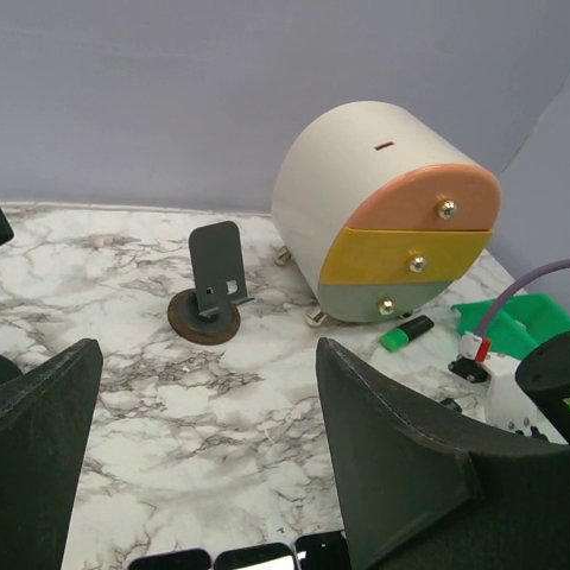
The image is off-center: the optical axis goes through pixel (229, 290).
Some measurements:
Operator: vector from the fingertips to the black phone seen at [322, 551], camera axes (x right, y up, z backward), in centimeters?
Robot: (9.0, -21.5, -26.4)
